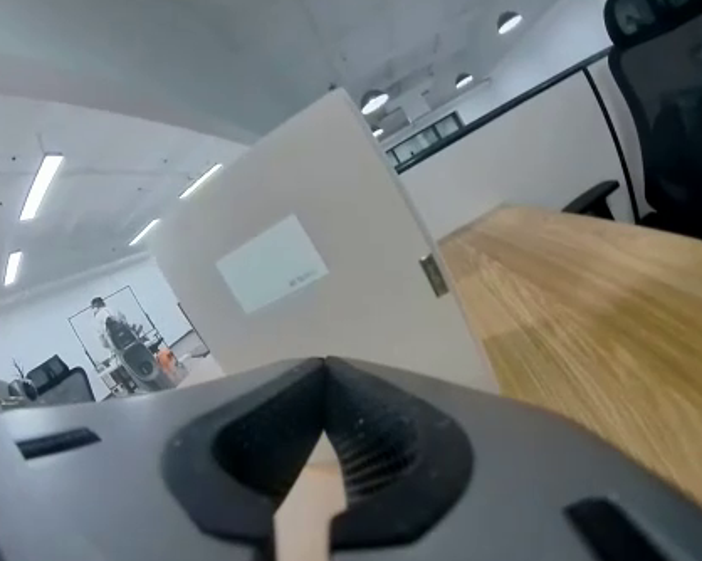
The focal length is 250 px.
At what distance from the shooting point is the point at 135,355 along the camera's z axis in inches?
88.44

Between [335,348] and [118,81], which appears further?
[118,81]

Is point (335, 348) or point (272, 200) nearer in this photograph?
point (272, 200)

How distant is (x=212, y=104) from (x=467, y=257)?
7.456ft

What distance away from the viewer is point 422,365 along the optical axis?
0.227m

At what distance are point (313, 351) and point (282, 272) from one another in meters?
0.078

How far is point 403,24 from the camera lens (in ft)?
9.478

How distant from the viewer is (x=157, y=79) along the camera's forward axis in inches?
40.43

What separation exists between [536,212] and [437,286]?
0.528 meters

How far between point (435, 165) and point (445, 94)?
20.496ft

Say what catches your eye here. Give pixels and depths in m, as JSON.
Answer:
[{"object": "beige box", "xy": [291, 261], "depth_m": 0.199}]

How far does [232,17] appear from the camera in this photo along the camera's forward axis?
158.9 cm

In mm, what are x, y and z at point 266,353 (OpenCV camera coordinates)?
(-79, 72, 235)

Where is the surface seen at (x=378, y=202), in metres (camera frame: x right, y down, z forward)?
(0.021, -0.057, 0.180)

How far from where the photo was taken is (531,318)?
1.007 ft

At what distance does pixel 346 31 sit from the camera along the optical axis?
8.779ft

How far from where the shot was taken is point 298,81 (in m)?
3.310

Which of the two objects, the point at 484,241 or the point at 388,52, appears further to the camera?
the point at 388,52
